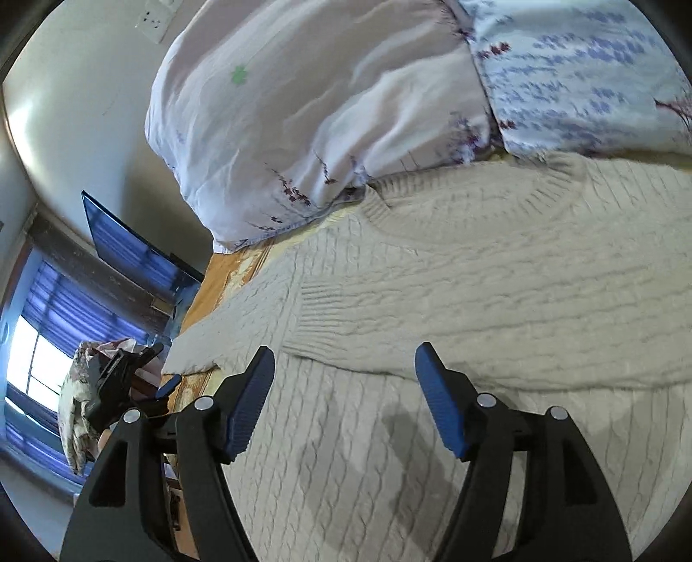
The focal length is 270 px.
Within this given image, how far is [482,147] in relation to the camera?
0.622 ft

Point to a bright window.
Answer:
(30, 359)

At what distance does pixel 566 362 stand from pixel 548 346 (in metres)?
0.01

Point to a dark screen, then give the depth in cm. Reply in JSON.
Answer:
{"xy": [126, 247], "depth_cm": 211.4}

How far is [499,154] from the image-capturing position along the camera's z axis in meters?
0.19

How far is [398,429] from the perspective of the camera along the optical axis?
138 mm

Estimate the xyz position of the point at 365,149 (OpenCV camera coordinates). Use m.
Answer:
(0.018, -0.122, 0.227)

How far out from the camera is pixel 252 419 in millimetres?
82

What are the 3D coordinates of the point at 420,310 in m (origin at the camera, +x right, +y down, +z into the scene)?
(0.050, 0.020, 0.174)

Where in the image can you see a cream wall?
(74, 130)

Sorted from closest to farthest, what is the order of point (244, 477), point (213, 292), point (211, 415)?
point (211, 415) → point (244, 477) → point (213, 292)

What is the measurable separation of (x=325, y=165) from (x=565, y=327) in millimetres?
252

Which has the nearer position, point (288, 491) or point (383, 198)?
point (288, 491)

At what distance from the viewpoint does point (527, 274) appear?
135 millimetres

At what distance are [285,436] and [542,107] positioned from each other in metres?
0.32

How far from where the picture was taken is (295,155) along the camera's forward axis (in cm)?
26.1

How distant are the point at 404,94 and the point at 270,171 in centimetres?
17.0

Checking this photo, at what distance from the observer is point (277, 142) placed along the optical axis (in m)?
0.25

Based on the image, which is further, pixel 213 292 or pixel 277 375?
pixel 213 292

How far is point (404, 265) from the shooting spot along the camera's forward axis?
20.4cm
